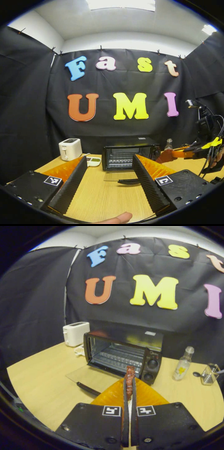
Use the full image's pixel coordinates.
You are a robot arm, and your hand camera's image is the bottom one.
estimated depth of the oven @ (x=122, y=356): 55.6 centimetres
the bottle @ (x=183, y=364) or the toaster @ (x=75, y=333) farther away: the toaster
nearer of the spot at pixel (x=161, y=320) and the spot at pixel (x=110, y=336): the spot at pixel (x=110, y=336)
camera depth of the spot at pixel (x=124, y=266): 65.2 centimetres
distance the bottle @ (x=183, y=364) to the spot at pixel (x=168, y=292): 57.2 centimetres
Distance (the toaster @ (x=75, y=333), the spot at pixel (x=117, y=308)): 40.1 centimetres
